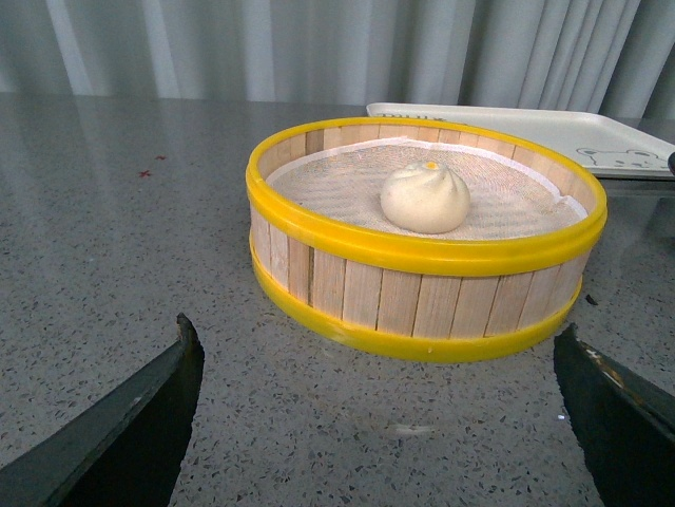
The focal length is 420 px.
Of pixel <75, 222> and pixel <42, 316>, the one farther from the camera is pixel <75, 222>.
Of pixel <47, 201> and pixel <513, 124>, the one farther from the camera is pixel <513, 124>.
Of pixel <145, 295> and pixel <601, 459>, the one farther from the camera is pixel <145, 295>.
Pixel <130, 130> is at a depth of 542 millimetres.
